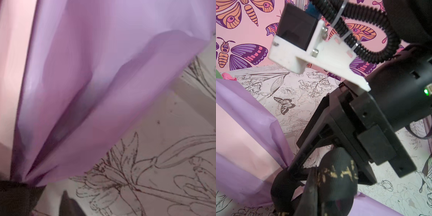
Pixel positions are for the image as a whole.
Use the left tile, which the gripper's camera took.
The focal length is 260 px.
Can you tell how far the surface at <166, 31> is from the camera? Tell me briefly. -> Relative to the camera, the surface at <166, 31> sits at a depth of 14.2 cm.
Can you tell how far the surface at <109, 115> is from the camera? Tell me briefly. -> Relative to the camera, the surface at <109, 115> sits at a depth of 13.7 cm.
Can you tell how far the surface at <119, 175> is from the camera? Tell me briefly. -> Relative to the camera, the surface at <119, 175> sits at a depth of 18.1 cm.
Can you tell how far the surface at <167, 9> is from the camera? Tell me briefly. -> Relative to the camera, the surface at <167, 9> sits at a depth of 13.8 cm.
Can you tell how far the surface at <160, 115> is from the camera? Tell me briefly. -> Relative to the camera, the surface at <160, 115> sits at a depth of 18.7 cm.
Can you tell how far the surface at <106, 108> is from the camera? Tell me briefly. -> Relative to the camera, the surface at <106, 108> sits at a depth of 13.7 cm.
